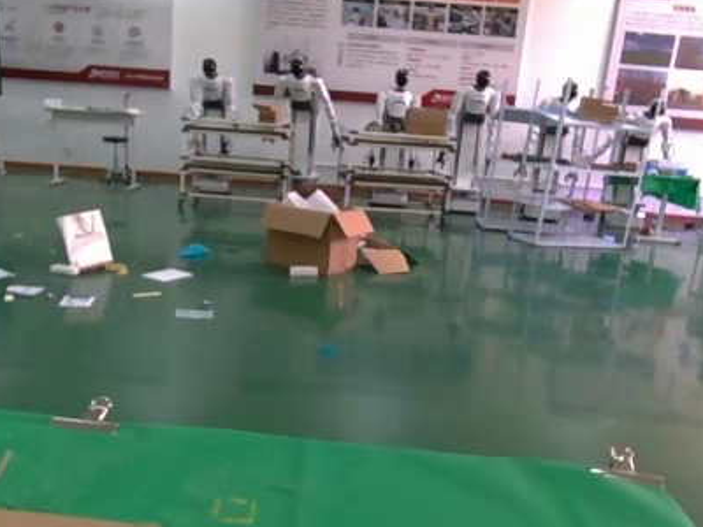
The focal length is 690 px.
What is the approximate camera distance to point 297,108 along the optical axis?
23.419 feet

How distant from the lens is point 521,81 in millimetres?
7402

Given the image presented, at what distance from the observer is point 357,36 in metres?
7.442

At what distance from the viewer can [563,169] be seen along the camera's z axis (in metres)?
6.837

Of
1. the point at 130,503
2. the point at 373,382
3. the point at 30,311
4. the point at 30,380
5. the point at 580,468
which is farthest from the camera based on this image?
the point at 30,311

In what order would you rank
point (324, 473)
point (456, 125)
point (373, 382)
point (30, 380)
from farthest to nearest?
point (456, 125) > point (373, 382) > point (30, 380) > point (324, 473)

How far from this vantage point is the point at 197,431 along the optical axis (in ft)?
2.456

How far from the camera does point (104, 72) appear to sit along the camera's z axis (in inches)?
291.96

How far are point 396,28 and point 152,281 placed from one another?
4.475 metres

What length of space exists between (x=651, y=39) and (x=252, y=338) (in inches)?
222.86

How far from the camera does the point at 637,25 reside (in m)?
7.059

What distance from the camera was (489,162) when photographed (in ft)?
23.557

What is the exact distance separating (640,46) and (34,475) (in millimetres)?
7560

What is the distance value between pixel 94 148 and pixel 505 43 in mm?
4580

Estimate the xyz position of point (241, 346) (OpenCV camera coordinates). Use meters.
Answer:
(-0.523, 0.398, 3.240)

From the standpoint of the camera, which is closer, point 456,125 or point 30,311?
point 30,311

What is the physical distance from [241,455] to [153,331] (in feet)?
8.961

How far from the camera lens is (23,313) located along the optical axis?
3349mm

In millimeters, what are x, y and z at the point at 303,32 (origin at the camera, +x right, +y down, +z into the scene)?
(-515, -2417, 7430)

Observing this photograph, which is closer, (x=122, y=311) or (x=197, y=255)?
(x=122, y=311)

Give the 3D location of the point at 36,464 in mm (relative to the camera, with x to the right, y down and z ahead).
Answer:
(-311, 198, 650)

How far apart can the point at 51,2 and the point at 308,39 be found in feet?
8.844

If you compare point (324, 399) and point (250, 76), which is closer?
point (324, 399)
